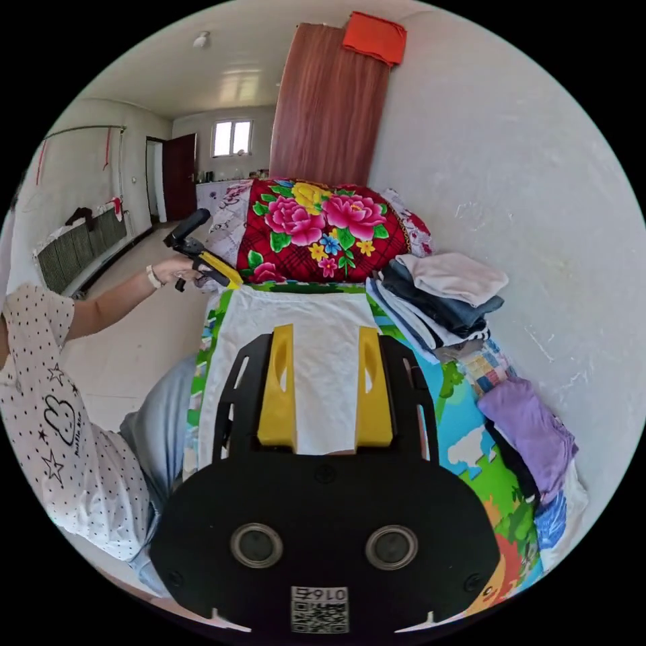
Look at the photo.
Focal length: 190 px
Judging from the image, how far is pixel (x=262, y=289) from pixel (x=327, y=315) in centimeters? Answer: 28.7 cm
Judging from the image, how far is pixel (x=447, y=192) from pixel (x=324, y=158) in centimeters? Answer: 100.3 cm
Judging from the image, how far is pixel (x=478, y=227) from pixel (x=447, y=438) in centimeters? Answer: 97.8 cm
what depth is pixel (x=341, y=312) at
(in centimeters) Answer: 66.5 cm
